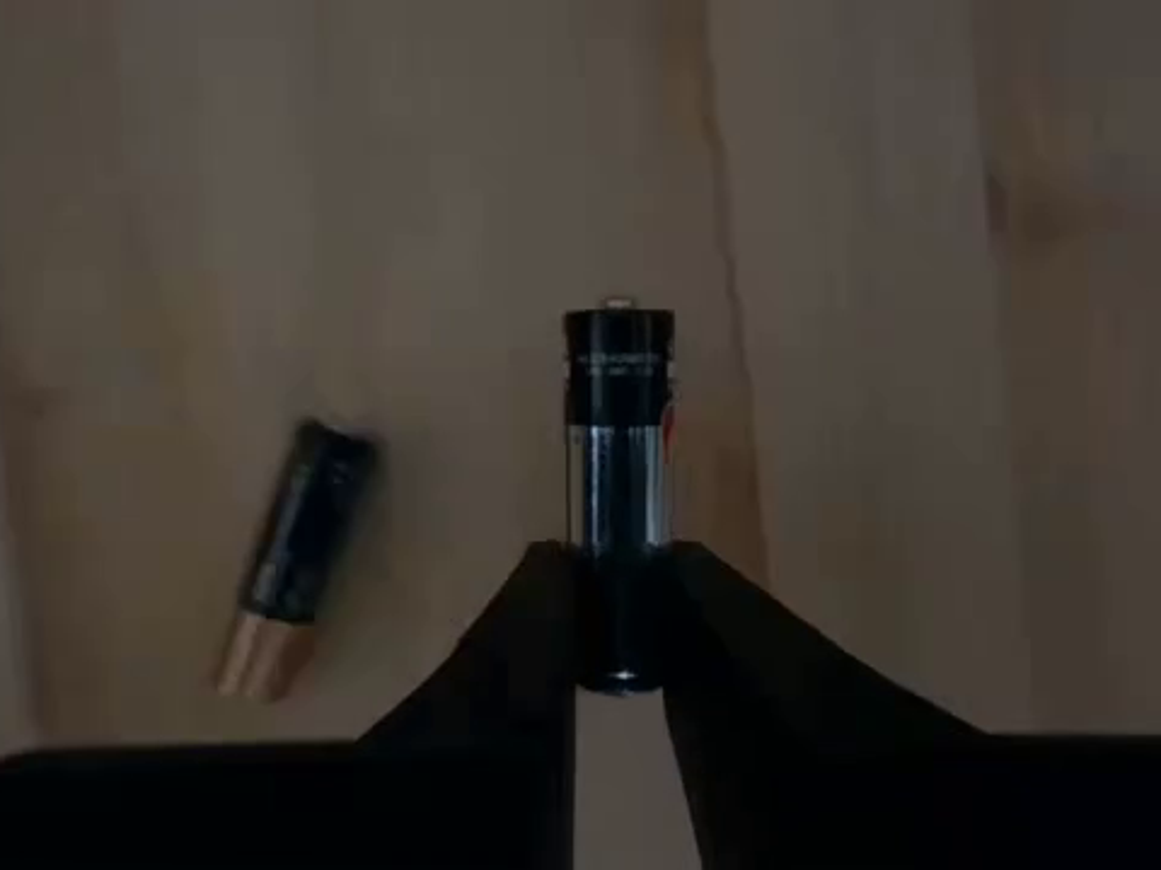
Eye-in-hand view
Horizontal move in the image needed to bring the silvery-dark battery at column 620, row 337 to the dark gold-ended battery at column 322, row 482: left.
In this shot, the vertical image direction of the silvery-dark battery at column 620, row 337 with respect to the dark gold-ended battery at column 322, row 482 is up.
